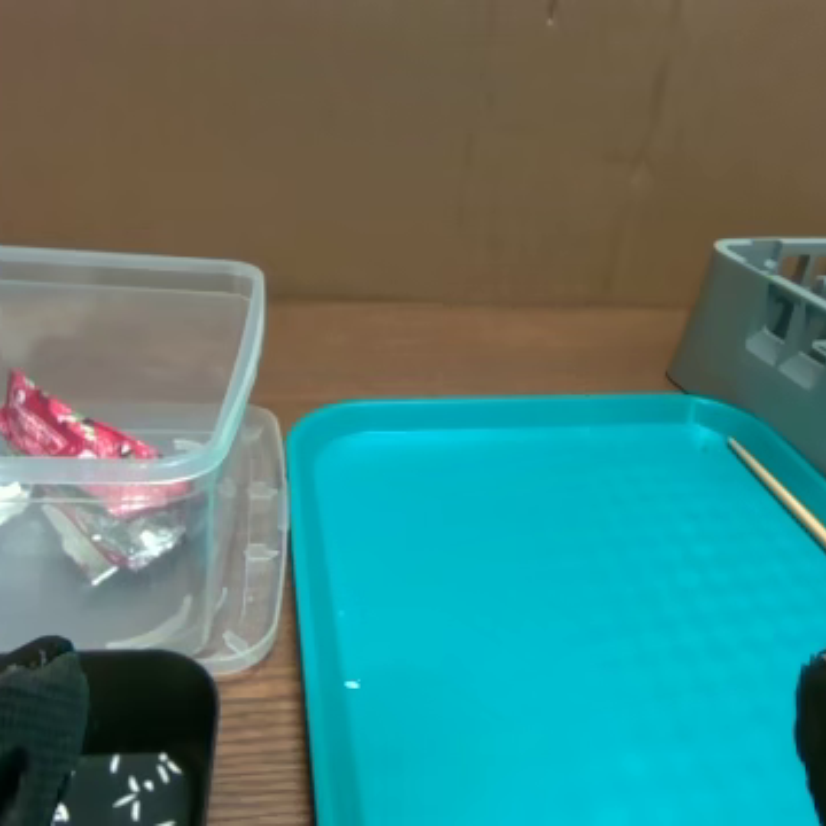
would 20 inches of forward travel leave the gripper short of the red wrapper at (42, 427)
Answer in JSON.
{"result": false}
How far must I translate sideways so my jaws align with the red wrapper at (42, 427) (inches)? Answer in JSON. Use signs: + is left.
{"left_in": 7.7}
Side offset from my fingertips to the teal tray at (572, 599) (inches)? Answer in JSON. Positive means left.
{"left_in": -2.3}
Find the distance between the teal tray at (572, 599) and the camera. [inches] Answer in JSON.
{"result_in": 13.5}
